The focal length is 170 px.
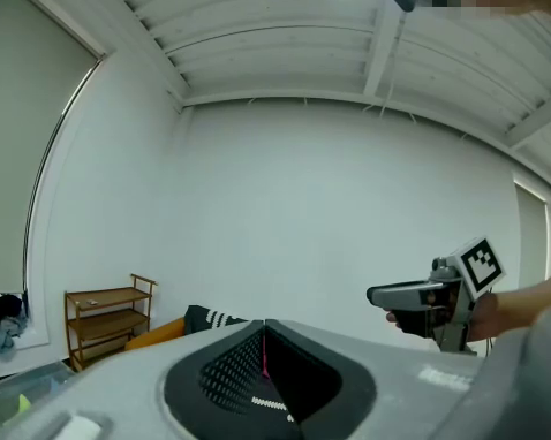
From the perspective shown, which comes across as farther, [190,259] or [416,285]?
[190,259]

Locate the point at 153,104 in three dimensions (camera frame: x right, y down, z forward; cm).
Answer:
(-122.4, -121.9, 139.5)

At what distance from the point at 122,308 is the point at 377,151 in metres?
2.855

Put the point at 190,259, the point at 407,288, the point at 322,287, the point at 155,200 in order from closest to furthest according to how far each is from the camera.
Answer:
the point at 407,288, the point at 322,287, the point at 190,259, the point at 155,200

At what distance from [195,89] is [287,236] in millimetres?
2009

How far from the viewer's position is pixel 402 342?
1100 millimetres

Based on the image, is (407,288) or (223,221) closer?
(407,288)

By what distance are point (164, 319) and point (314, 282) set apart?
151.3 cm

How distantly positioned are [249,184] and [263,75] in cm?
121.8

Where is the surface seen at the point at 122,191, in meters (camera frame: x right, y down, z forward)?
(-1.354, -0.277, 1.243)

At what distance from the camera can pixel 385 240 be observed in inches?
51.66

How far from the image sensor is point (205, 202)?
5.167 ft

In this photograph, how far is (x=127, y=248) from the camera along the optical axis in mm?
1325

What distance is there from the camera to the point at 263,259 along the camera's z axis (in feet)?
4.598

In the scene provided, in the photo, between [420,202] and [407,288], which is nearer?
[407,288]

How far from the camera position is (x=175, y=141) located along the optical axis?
68.63 inches

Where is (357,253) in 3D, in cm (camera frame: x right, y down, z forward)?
(66.7, 26.7, 132.1)

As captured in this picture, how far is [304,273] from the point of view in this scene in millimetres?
1340

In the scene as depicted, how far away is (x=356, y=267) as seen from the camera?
1299mm

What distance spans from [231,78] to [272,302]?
7.586 ft

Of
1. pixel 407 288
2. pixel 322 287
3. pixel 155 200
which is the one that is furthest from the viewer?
pixel 155 200

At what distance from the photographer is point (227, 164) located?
1626 mm

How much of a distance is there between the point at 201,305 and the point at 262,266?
68.4 cm
